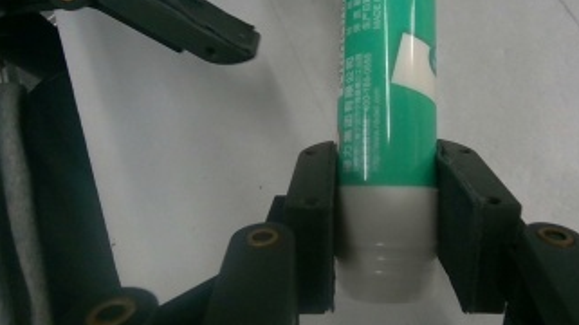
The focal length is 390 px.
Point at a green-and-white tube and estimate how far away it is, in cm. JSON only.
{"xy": [385, 111], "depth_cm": 7.4}
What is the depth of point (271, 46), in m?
0.16
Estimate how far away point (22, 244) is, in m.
0.22
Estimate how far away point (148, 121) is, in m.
0.17
